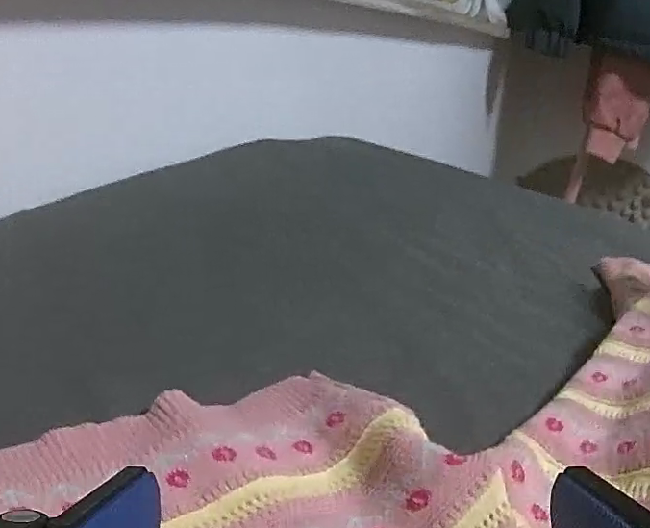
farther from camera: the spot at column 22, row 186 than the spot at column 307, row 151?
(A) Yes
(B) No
B
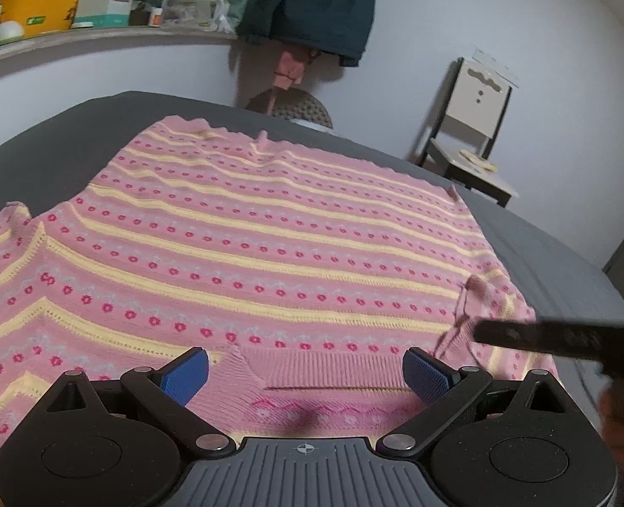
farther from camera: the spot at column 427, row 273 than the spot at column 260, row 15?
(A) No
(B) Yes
A
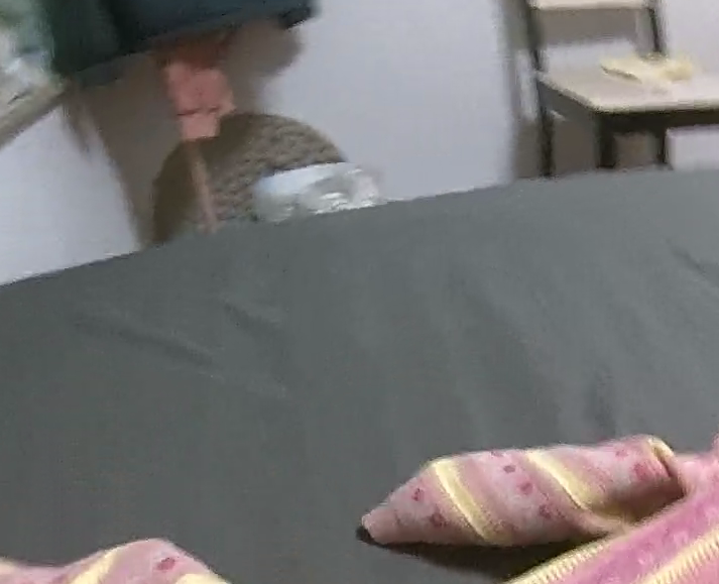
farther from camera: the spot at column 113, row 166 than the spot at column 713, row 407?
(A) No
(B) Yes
B
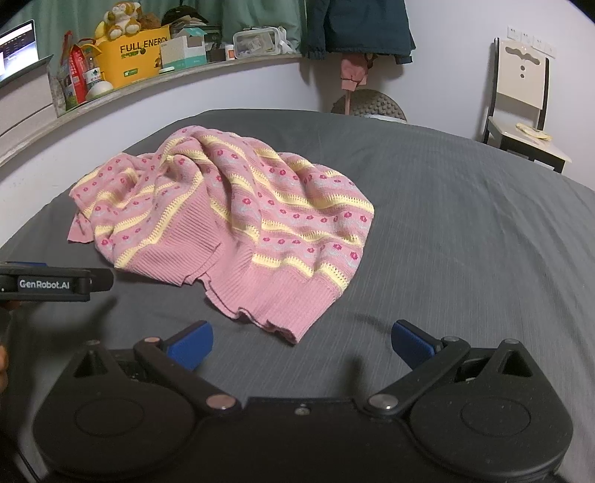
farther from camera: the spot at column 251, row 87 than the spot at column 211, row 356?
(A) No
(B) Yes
B
